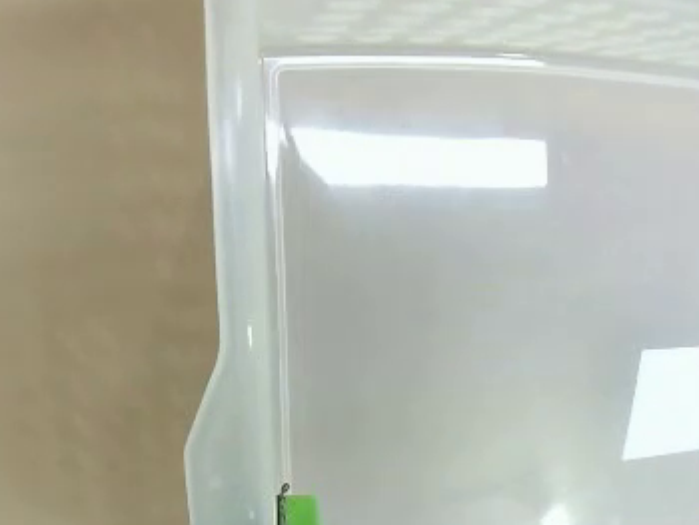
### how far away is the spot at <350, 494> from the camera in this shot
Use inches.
around 7.8 inches

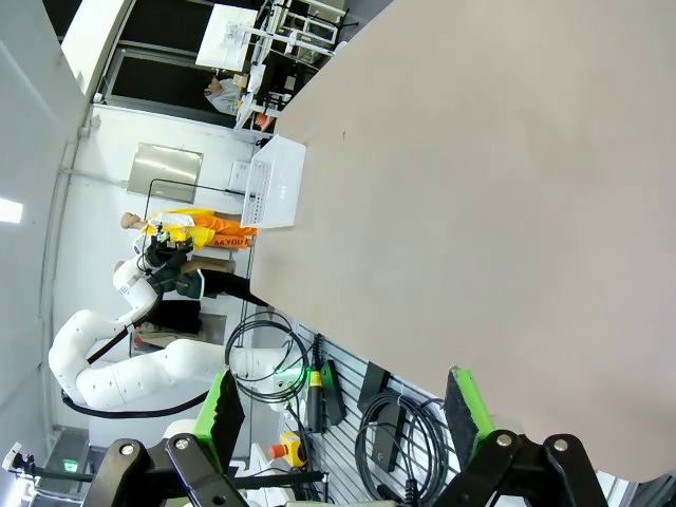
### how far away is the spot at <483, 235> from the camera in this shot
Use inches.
around 13.6 inches

